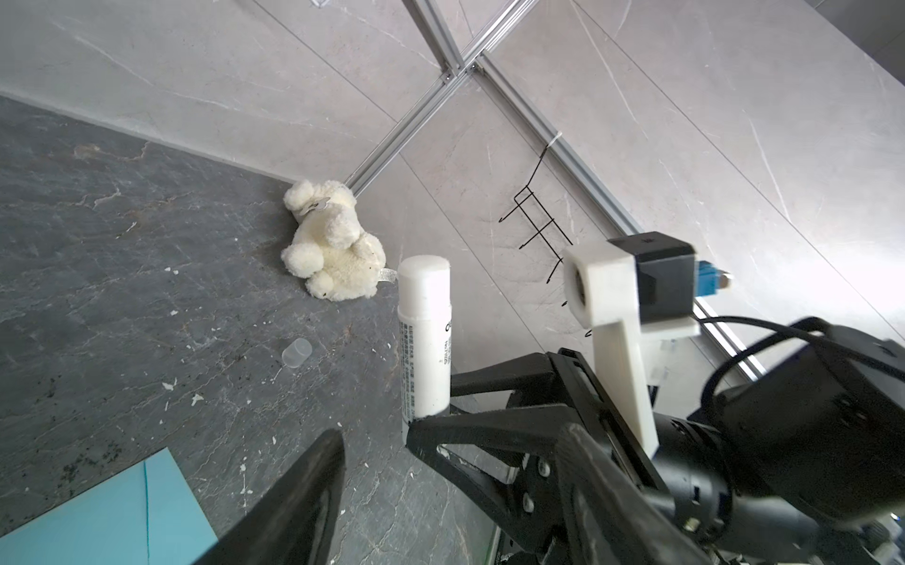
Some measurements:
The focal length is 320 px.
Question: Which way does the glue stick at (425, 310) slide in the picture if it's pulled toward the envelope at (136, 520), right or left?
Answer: left

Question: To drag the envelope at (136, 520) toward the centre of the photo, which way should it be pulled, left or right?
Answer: right

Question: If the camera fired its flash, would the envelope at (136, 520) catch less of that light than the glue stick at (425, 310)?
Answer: yes

